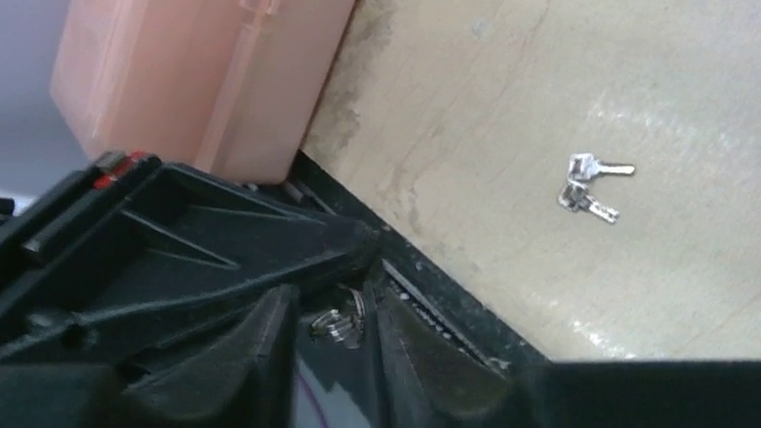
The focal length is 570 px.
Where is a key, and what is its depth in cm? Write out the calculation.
Position in the image: (587, 167)
Endpoints: (569, 167), (635, 167)
Size in pixels = 635 − 569 = 66 px
Physical size ≈ 4.0 cm
Depth = focal length × physical size / size in pixels = 570 × 4.0 / 66 = 34.5 cm
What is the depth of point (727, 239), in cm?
30.9
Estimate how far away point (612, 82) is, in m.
0.37
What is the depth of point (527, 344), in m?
0.39
